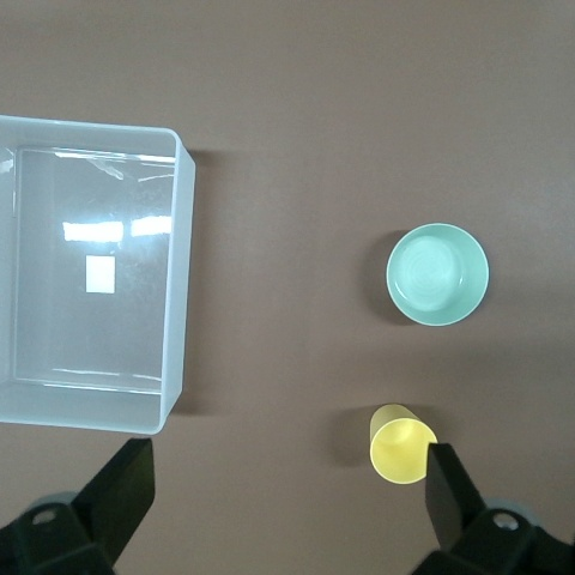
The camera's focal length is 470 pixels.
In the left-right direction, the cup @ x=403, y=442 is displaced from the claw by 11.1 centimetres right.
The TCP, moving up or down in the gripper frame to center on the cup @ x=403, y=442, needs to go 15.5 centimetres down.
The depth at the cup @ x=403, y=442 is 56.3 centimetres.
